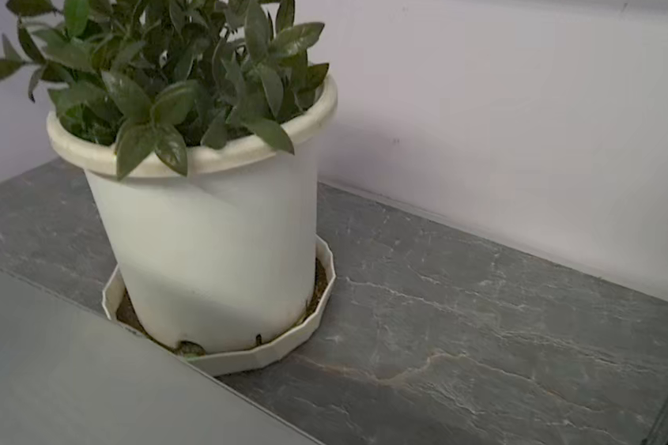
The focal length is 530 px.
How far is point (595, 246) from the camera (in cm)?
39.2
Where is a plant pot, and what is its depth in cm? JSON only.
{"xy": [211, 236], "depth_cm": 27.2}
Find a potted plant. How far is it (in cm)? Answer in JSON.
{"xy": [190, 94], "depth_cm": 23.5}
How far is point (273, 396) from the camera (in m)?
0.313
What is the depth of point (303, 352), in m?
0.337
